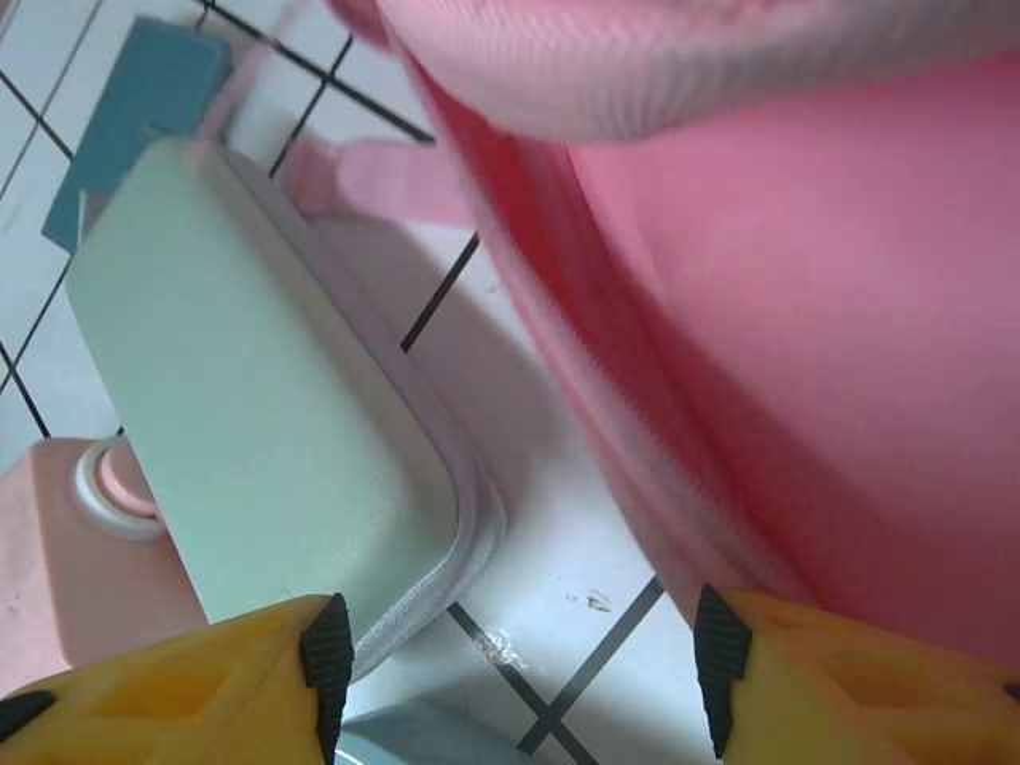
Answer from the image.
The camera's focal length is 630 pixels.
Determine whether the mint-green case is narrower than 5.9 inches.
yes
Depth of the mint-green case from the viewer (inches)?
around 5.9 inches
